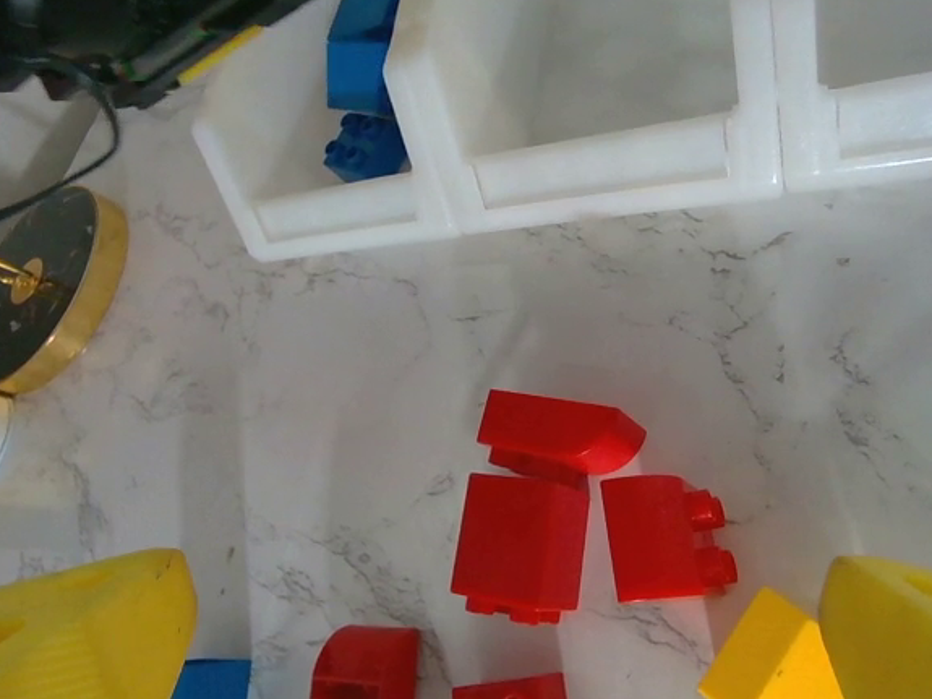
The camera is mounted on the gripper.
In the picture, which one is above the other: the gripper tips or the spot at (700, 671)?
the gripper tips
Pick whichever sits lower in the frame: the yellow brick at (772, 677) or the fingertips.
the yellow brick at (772, 677)
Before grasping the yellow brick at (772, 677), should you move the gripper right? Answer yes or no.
yes
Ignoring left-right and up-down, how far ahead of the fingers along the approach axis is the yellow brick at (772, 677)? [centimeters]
3.7
